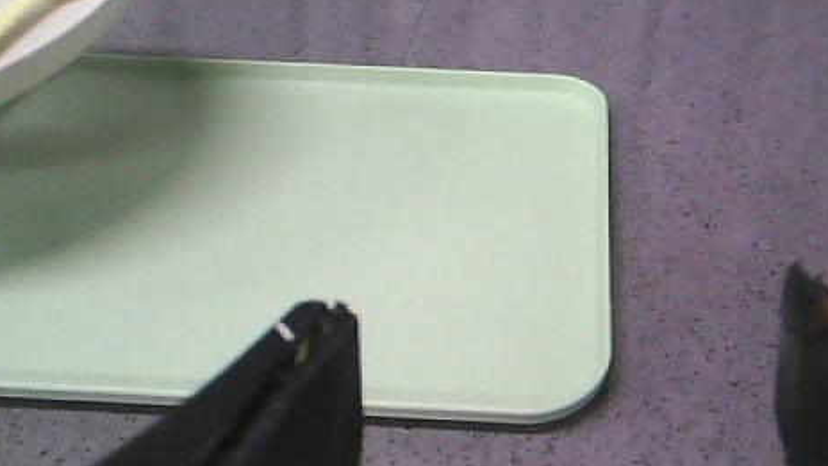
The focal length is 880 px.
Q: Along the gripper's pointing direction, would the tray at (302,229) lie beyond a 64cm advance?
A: Nope
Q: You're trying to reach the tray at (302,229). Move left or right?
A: Easy: left.
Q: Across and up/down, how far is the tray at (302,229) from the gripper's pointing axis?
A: Go 12.5cm to the left and 13.4cm down.
